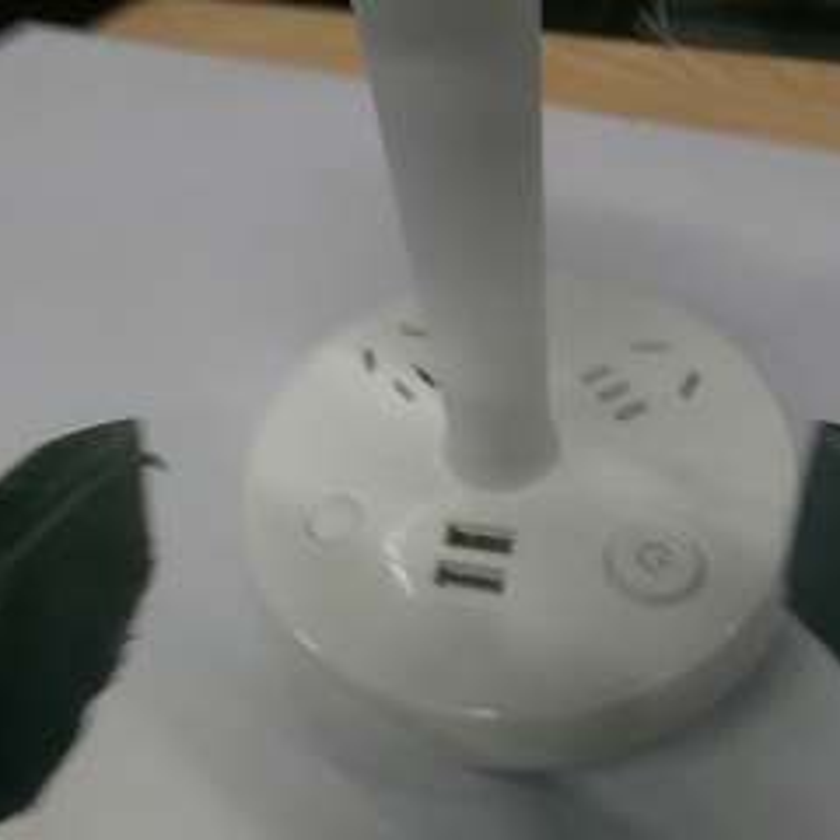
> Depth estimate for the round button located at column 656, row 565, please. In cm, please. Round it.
About 14 cm from the camera.
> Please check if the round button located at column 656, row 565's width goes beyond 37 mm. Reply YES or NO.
NO.
